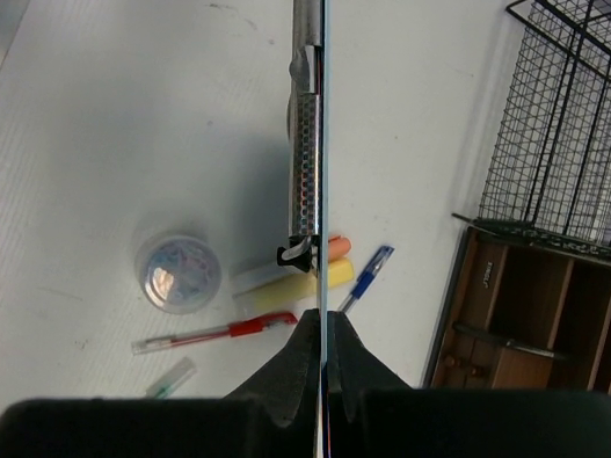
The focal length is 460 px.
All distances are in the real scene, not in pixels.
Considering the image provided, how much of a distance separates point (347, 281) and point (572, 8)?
431mm

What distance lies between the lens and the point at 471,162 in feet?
1.685

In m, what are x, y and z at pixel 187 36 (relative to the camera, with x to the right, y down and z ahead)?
(-0.097, -0.158, 0.385)

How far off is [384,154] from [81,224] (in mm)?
285

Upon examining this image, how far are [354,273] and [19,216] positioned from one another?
11.12 inches

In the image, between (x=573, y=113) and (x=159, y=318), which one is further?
(x=573, y=113)

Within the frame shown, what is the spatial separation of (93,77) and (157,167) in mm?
81

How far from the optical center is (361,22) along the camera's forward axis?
1.466 feet

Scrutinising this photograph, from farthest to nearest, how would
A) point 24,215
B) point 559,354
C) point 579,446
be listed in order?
point 559,354 > point 24,215 > point 579,446

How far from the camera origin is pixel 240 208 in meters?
0.411

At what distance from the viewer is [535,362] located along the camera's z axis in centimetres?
45.3

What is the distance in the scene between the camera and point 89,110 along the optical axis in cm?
36.0

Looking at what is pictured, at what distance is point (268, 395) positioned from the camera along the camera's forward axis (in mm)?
77

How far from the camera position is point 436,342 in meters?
0.509

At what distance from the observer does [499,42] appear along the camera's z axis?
1.700 feet

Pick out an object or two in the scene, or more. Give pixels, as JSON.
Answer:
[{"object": "board", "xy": [322, 142]}]

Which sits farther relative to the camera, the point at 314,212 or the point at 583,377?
the point at 583,377

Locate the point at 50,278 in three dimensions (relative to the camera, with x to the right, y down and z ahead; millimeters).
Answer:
(-196, 39, 355)
